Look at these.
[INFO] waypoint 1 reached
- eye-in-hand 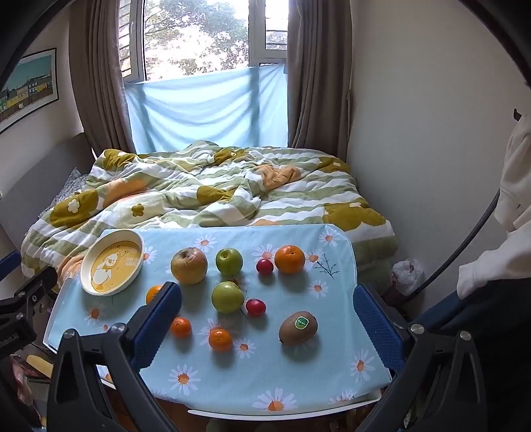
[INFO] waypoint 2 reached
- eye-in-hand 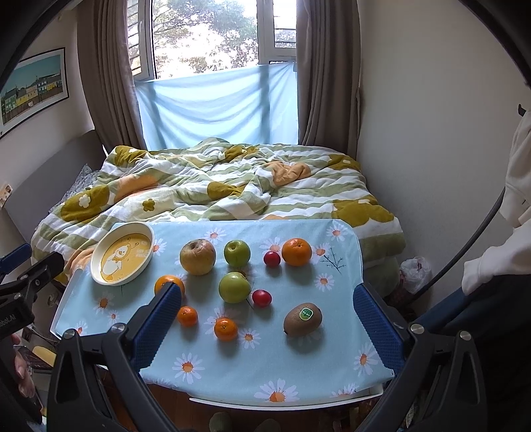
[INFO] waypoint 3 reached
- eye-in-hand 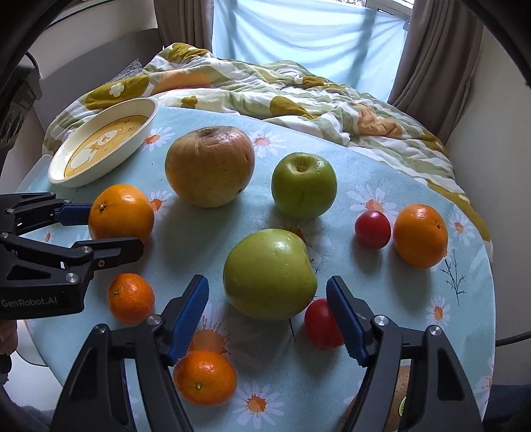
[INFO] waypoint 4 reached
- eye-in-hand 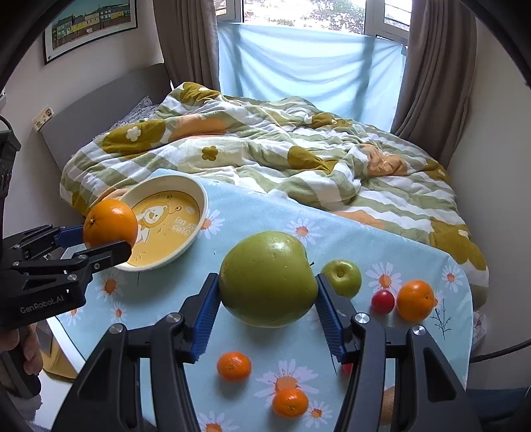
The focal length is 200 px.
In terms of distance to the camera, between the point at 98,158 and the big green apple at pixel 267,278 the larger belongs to the point at 98,158.
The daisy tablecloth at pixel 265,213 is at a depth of 33.1 cm.
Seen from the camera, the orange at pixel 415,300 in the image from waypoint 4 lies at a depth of 18.9 cm.
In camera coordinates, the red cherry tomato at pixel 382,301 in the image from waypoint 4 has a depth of 21.2 cm.
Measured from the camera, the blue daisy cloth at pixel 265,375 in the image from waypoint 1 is 25.1 cm away.
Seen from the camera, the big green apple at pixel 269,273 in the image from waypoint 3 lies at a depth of 9.7 cm.
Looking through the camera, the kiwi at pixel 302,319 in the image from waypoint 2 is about 28.5 cm away.
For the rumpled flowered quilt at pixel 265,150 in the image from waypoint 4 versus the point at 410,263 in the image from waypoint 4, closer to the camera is the point at 410,263 in the image from waypoint 4.
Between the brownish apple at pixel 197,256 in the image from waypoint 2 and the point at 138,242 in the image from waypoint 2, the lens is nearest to the brownish apple at pixel 197,256 in the image from waypoint 2.
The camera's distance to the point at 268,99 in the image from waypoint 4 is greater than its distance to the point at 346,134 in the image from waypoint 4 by 46.0 cm.
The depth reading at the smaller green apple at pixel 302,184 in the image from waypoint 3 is 13.7 cm.
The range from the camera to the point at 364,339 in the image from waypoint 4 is 6.1 cm.
